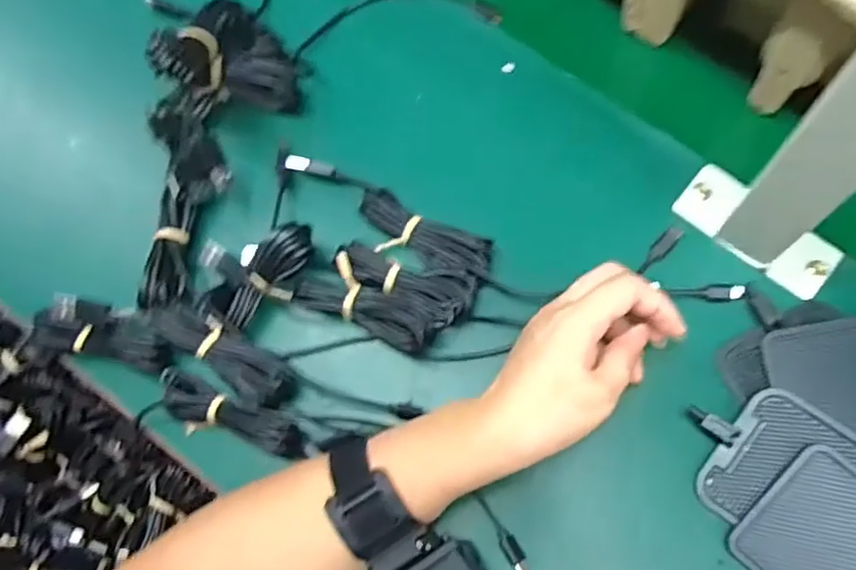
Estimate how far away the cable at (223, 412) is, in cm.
36.0
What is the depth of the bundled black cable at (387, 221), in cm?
39.1
